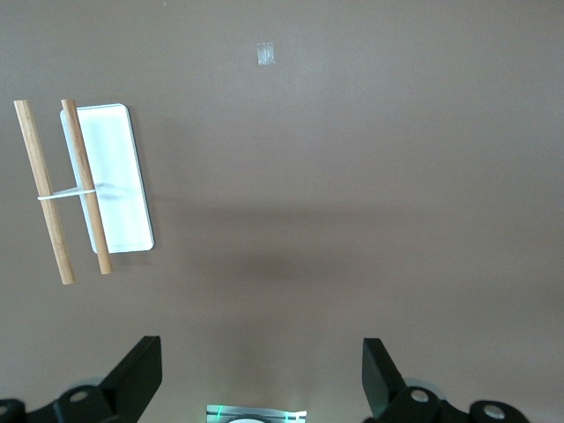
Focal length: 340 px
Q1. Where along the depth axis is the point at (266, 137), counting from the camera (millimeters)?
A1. That's 540 millimeters.

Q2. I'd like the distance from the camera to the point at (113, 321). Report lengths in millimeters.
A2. The camera is 631 millimeters from the point at (113, 321).

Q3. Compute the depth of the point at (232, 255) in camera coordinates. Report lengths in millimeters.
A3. It's roughly 590 millimeters from the lens.

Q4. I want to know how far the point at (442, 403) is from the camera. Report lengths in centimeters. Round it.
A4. About 10 centimeters.

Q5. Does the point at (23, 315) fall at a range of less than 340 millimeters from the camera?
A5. No.

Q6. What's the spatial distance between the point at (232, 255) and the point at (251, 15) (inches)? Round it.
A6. Looks like 15 inches.

